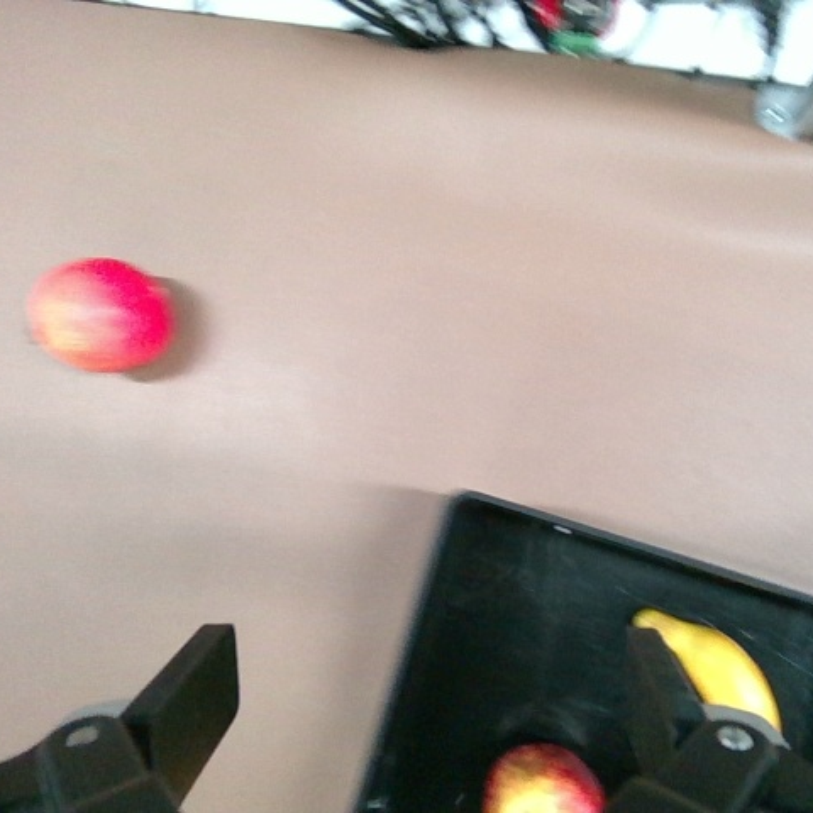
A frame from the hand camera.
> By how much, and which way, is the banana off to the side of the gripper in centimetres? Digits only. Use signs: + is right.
+16.1
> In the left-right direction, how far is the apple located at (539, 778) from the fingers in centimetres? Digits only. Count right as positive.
+4.9
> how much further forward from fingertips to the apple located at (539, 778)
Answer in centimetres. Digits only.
19.2
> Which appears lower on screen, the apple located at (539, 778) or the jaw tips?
the apple located at (539, 778)
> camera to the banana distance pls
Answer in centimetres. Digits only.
38.9
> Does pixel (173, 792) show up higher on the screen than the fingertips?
no
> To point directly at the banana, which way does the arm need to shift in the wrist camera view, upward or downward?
down
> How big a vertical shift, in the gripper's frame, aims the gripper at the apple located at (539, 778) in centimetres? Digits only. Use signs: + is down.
+16.2
